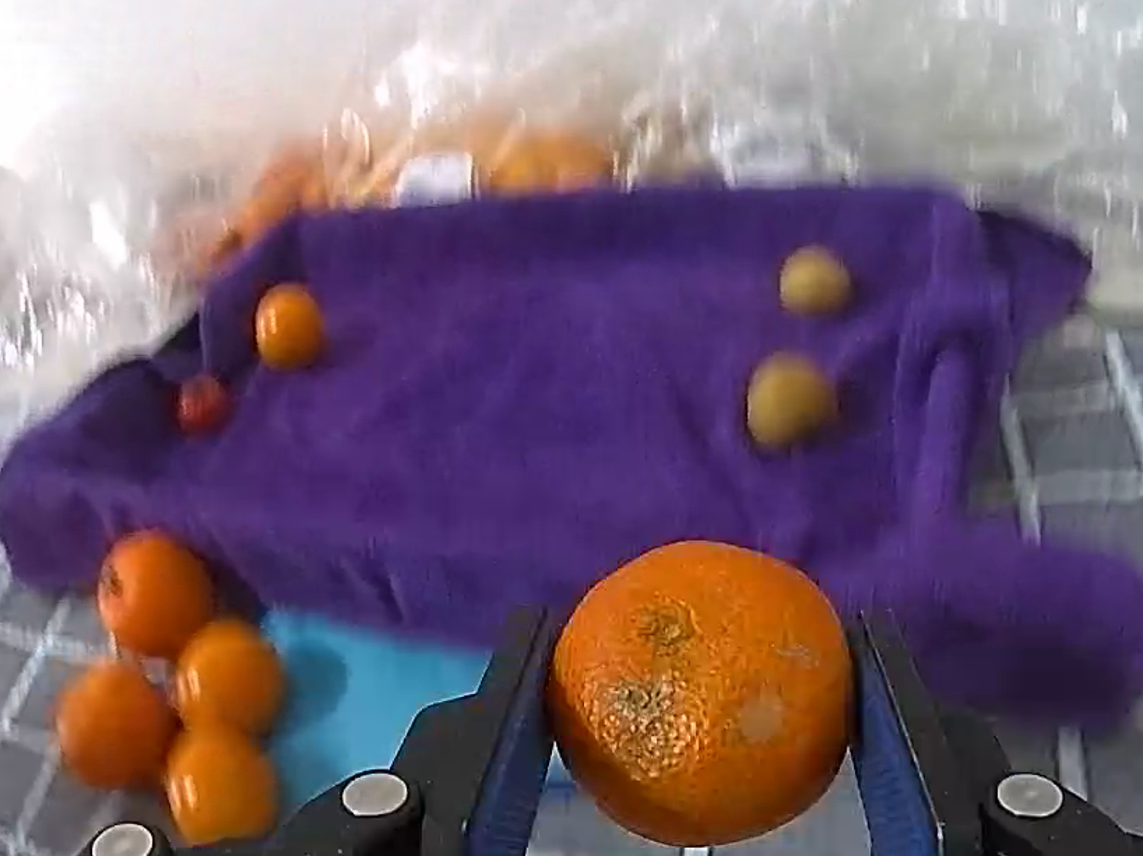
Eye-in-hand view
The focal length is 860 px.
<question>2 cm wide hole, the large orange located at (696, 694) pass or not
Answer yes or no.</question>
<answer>no</answer>
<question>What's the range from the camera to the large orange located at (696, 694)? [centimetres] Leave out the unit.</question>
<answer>9.5</answer>
